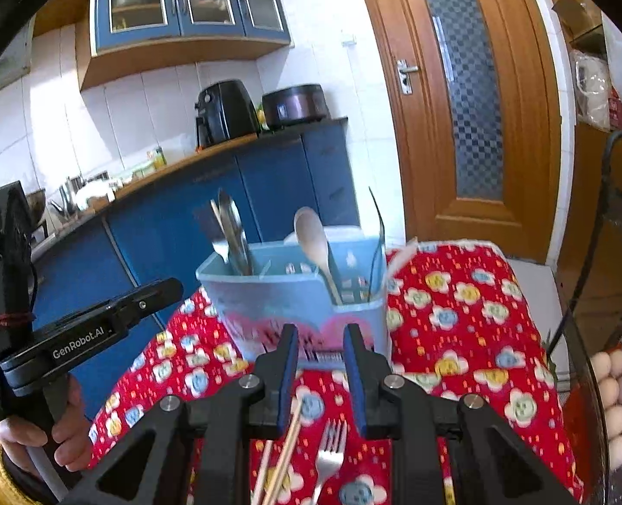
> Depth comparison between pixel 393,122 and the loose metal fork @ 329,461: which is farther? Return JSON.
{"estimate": "pixel 393,122"}
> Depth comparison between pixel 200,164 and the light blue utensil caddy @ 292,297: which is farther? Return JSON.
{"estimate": "pixel 200,164"}
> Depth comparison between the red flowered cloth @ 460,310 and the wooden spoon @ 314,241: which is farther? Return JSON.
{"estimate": "red flowered cloth"}
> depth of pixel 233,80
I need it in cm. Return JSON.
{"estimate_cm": 91.7}
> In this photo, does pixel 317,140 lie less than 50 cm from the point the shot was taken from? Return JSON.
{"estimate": false}
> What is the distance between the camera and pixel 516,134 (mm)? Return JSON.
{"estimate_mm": 858}
